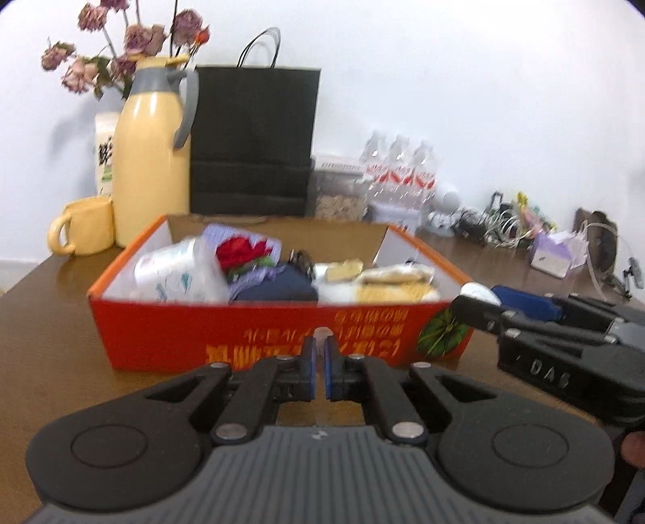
| the red-orange cardboard box at pixel column 169, row 335 to the surface at column 310, row 235 dist (centimetres) | 26.7 |
| lens-to-red-orange cardboard box at pixel column 169, row 335 distance (centimetres) | 18.4 |
| depth order the surface at column 310, row 235 vs the surface at column 471, row 157 - farther | surface at column 471, row 157 |
| farthest of the surface at column 403, row 187 and the surface at column 142, row 277 | surface at column 403, row 187 |
